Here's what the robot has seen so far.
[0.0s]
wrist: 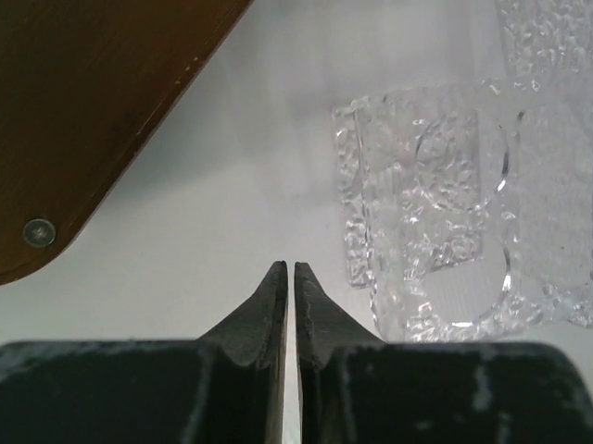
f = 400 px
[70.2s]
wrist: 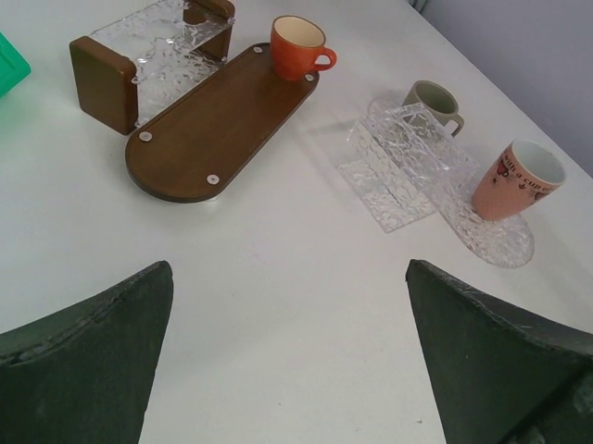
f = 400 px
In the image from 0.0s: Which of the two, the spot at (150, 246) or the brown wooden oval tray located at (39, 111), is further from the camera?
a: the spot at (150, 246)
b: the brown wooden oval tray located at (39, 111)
a
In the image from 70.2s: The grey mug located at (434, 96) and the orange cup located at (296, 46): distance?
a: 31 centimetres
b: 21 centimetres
b
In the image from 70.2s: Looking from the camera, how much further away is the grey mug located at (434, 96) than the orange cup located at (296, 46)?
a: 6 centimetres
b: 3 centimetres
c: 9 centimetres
c
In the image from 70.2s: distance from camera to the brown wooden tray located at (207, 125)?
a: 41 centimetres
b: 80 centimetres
a
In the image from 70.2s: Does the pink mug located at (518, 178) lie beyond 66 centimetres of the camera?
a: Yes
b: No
b
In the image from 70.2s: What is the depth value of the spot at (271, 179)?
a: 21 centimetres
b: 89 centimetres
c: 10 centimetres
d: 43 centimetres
d
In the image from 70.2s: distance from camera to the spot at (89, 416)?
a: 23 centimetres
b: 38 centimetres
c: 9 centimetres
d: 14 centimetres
c
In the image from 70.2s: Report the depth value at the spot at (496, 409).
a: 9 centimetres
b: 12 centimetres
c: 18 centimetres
a
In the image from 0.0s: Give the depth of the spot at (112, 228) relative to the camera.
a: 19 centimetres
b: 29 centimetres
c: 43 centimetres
a
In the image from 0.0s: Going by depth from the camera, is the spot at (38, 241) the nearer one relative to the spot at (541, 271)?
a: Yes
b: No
a
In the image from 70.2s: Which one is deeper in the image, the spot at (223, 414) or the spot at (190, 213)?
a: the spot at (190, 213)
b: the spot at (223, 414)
a
